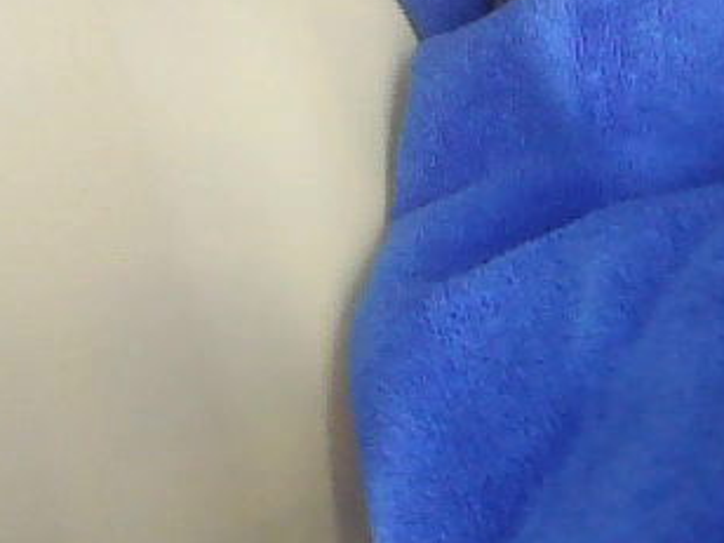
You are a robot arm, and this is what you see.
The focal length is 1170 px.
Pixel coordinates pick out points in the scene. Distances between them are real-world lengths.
dist the point at 499,41 to the point at 163,156: 2.4 inches.
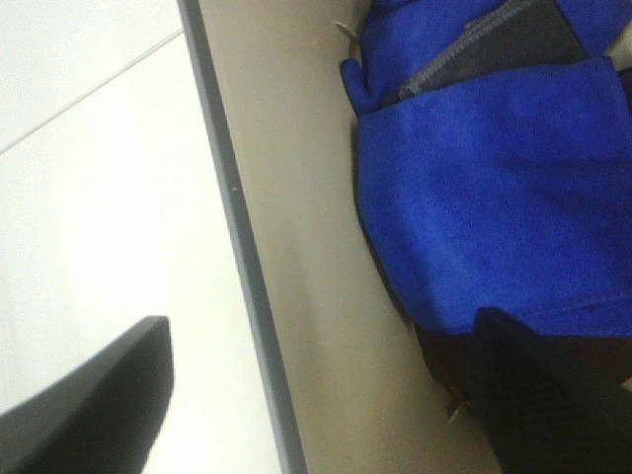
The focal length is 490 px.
dist the point at 110,433 to the point at 534,212: 9.4 inches.
